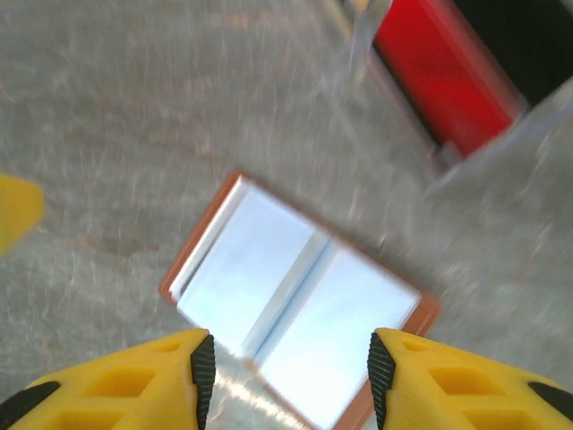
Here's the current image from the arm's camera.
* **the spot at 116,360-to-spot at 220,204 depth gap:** 7 in
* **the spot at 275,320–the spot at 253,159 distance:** 4 in
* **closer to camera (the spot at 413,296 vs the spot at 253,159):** the spot at 413,296
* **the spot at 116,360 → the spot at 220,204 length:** 7 in
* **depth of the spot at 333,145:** 9 in
